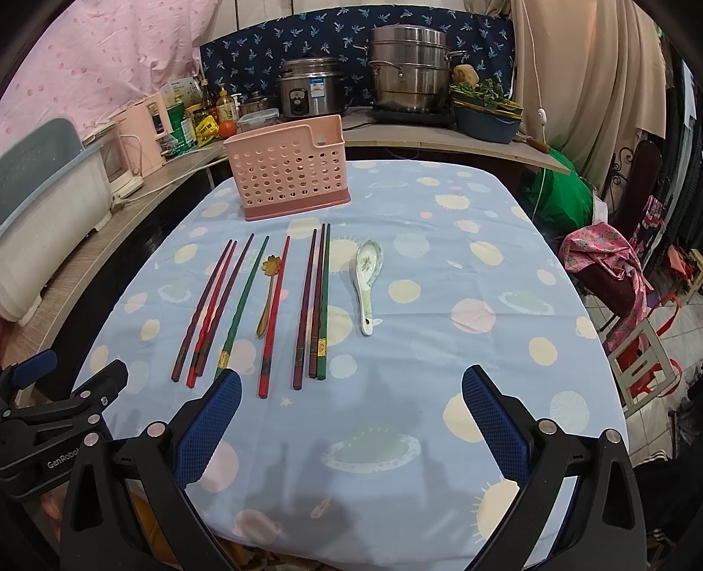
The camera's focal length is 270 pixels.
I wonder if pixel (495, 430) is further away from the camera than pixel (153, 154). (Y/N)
N.
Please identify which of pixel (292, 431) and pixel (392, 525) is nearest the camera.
pixel (392, 525)
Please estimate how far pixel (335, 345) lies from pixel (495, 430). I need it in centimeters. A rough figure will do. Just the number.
19
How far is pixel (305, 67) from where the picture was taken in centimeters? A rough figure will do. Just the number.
70
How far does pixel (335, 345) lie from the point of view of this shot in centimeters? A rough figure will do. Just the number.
26
